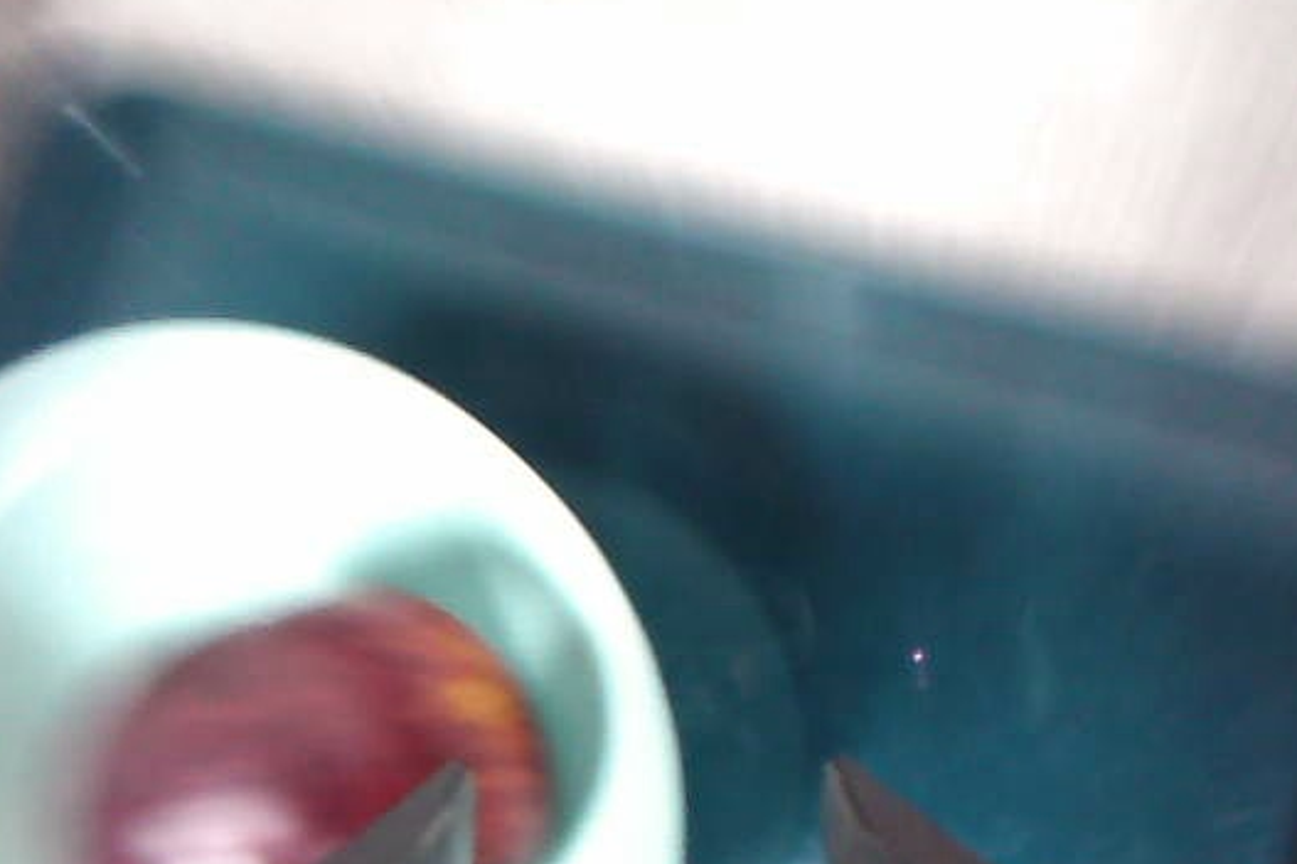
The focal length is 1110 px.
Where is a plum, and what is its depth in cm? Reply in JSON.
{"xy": [306, 771], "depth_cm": 14.7}
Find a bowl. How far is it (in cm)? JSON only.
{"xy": [8, 587], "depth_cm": 17.2}
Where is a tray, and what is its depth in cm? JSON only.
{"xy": [1066, 638], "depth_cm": 17.9}
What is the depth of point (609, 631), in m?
0.148
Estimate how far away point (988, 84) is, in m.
0.194
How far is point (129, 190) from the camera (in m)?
0.231
